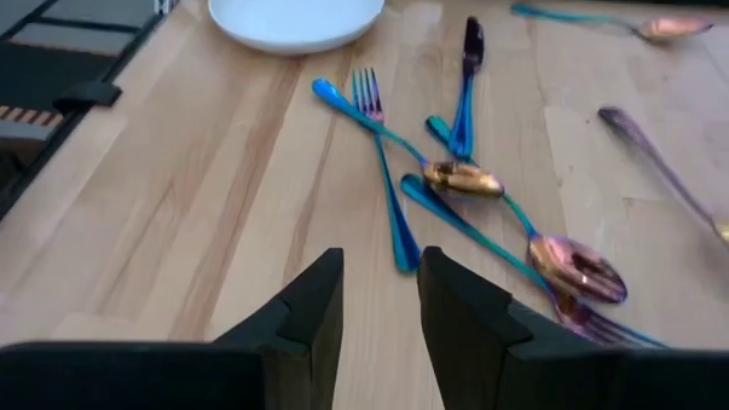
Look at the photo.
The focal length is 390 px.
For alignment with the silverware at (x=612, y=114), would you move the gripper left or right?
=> right
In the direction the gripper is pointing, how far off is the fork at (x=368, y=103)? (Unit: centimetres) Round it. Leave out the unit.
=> 28
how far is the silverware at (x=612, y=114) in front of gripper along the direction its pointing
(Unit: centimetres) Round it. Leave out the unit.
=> 26
